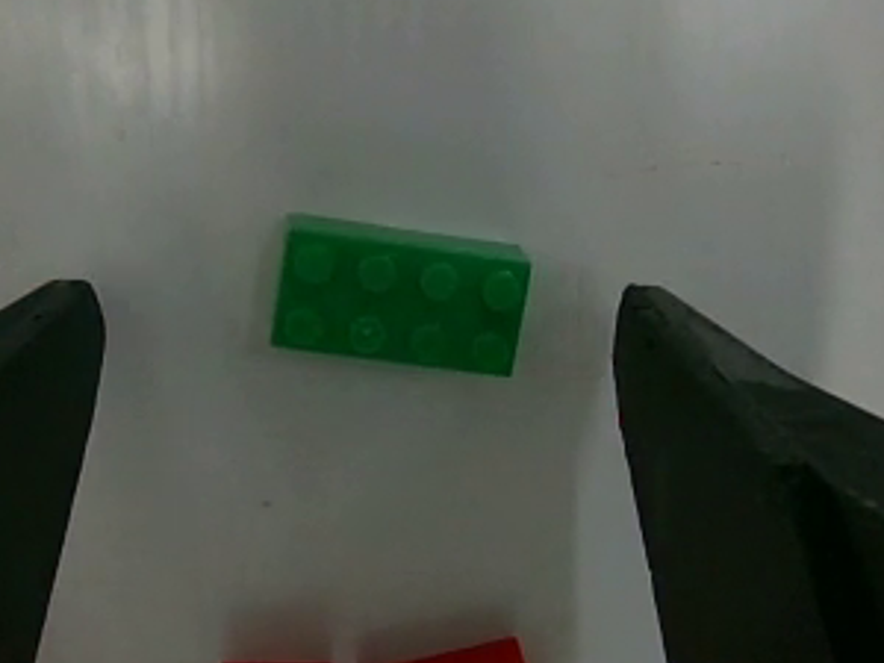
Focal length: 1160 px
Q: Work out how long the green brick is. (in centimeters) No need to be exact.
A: 3 centimeters end to end.
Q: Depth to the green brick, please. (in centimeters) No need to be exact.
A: It's roughly 15 centimeters from the lens.
